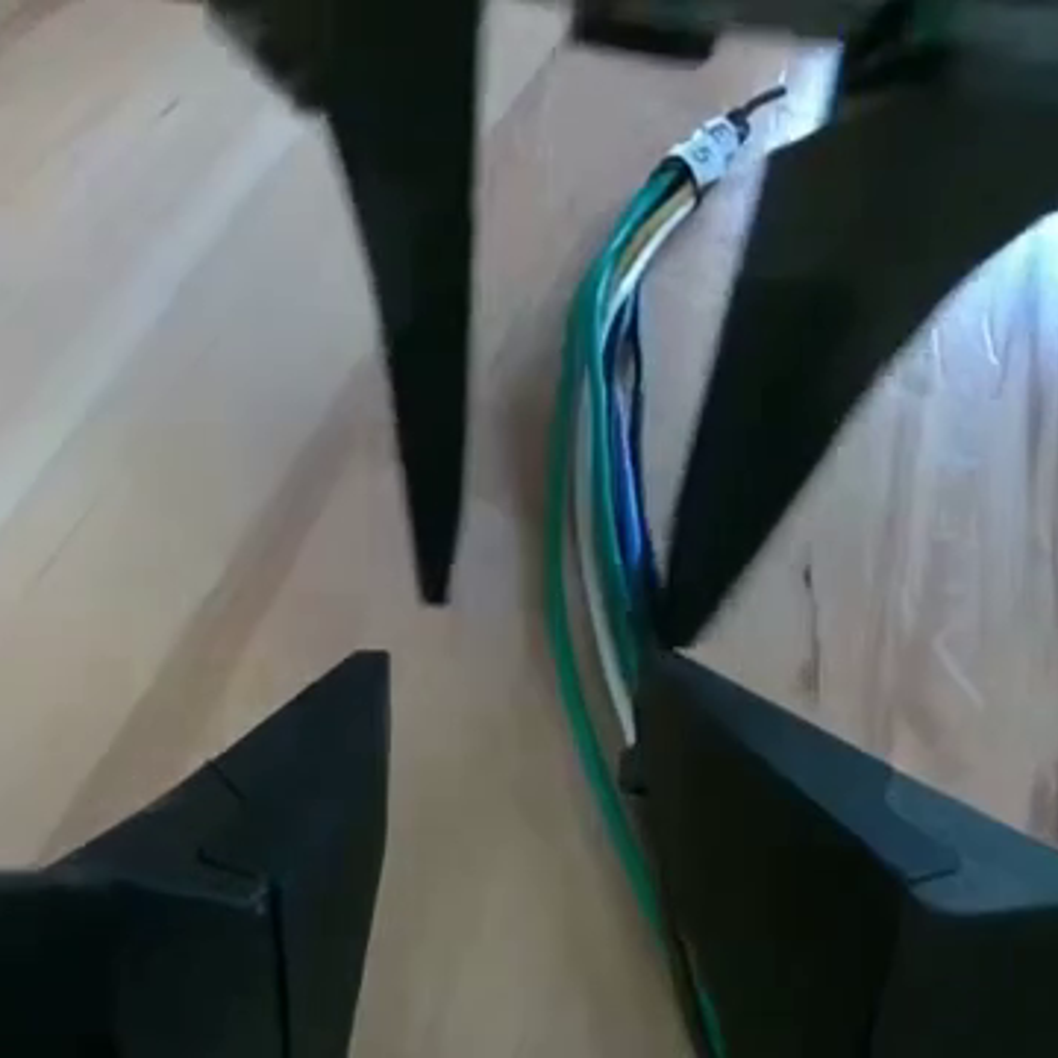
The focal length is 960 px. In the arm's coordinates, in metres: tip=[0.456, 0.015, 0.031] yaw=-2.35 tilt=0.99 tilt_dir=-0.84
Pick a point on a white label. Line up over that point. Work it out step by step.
White label: pixel (703, 151)
Spot straight below the gripper: (478, 795)
Error right in the image ≈ 0.052 m
Error up in the image ≈ 0.138 m
Image right, in the arm's axes = (cos(yaw), sin(yaw)) = (cos(-2.35), sin(-2.35)) = (-0.703, -0.711)
Image up, in the arm's axes = (-sin(yaw), cos(yaw)) = (0.711, -0.703)
Move = error right * image right + error up * image up = 0.052 * (-0.703, -0.711) + 0.138 * (0.711, -0.703) = (0.062, -0.134) m
New position = tip + move = (0.456, 0.015) + (0.062, -0.134) = (0.518, -0.119) m
Length of the move = sqrt(0.062^2 + (-0.134)^2) = 0.148 m
Lined up already (within 0.02 m)? 0.148 >= 0.02, so no
